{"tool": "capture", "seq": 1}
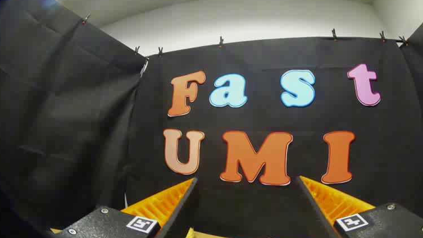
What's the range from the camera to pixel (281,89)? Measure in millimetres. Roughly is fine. 957
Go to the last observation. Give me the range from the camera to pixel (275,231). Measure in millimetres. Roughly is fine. 726
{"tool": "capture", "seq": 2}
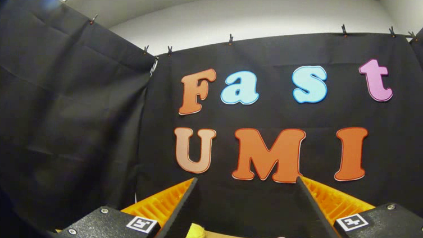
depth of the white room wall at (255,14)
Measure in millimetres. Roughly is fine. 2216
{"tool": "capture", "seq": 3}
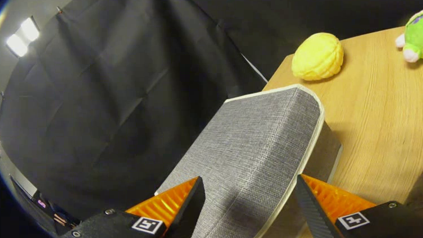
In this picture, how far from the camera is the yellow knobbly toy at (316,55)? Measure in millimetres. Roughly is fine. 387
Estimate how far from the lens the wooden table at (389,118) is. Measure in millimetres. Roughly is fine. 209
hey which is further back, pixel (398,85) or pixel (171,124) pixel (171,124)
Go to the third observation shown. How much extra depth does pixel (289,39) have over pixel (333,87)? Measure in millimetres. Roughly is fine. 361
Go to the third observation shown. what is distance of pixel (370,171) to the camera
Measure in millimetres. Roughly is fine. 191
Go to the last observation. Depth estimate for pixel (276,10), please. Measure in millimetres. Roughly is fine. 648
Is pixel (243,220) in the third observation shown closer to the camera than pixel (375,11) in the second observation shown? Yes
